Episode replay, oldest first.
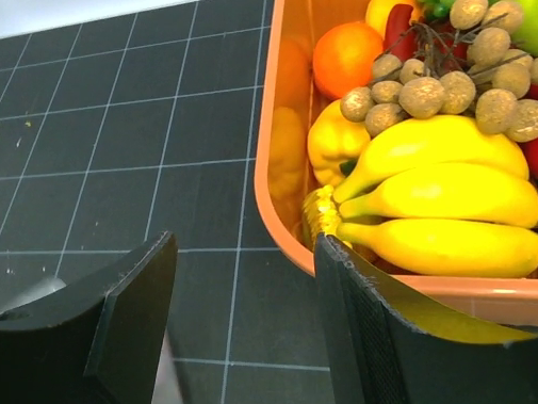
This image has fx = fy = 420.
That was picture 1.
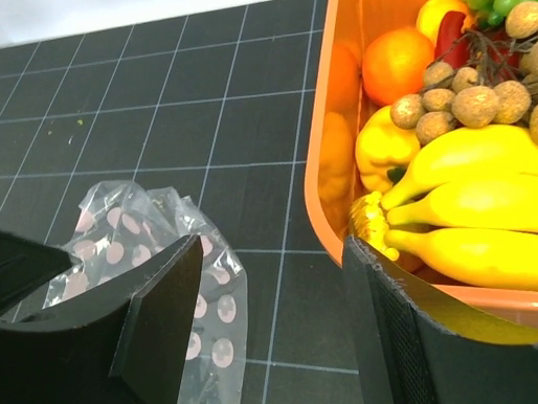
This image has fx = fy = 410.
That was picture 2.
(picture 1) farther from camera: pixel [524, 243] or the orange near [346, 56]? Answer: the orange near [346, 56]
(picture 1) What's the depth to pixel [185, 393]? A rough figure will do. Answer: around 15 inches
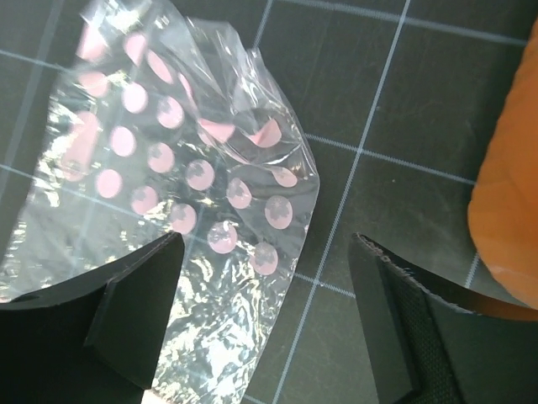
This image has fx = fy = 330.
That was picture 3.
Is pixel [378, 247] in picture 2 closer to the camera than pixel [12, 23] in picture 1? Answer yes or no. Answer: yes
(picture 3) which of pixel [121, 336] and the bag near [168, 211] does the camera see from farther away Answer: the bag near [168, 211]
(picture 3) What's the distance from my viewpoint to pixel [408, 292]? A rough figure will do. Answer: around 3 inches
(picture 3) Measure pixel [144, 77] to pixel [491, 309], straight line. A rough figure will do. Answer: around 12 inches
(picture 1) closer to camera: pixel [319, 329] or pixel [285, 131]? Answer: pixel [285, 131]
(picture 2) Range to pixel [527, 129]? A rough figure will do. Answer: around 10 inches
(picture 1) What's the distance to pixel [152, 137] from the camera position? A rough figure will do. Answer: around 20 inches
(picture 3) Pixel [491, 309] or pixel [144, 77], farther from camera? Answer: pixel [144, 77]
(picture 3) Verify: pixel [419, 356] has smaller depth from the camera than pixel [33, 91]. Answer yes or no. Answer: yes
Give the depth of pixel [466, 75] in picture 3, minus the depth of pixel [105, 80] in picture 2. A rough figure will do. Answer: -16 inches
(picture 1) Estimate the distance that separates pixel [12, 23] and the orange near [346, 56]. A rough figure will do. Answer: around 25 inches
